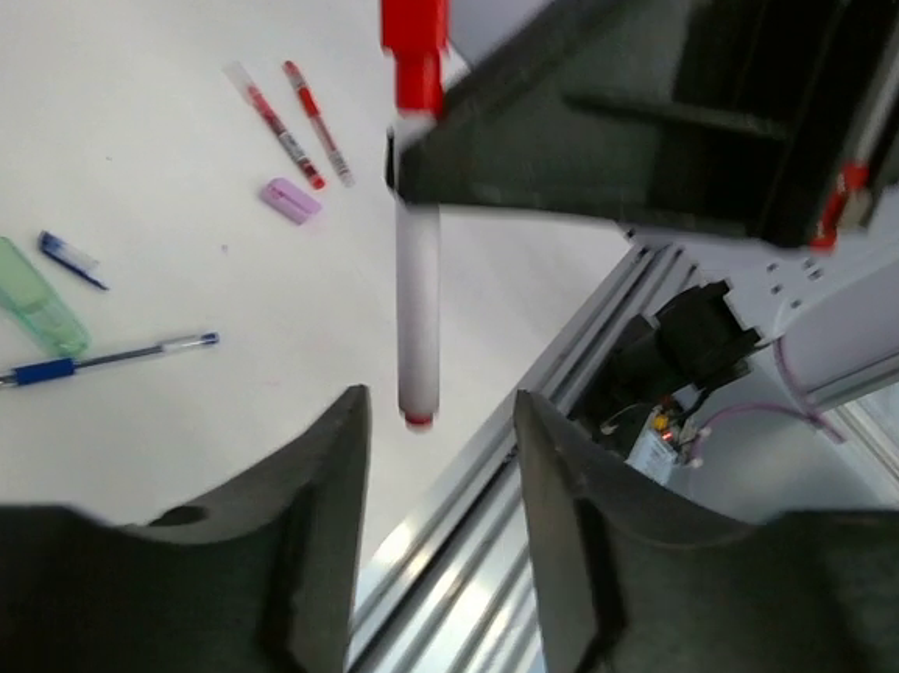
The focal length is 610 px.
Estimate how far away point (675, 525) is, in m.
0.07
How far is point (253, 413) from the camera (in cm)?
39.3
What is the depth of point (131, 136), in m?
0.45
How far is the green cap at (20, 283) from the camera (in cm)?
33.6
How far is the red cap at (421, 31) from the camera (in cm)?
10.3
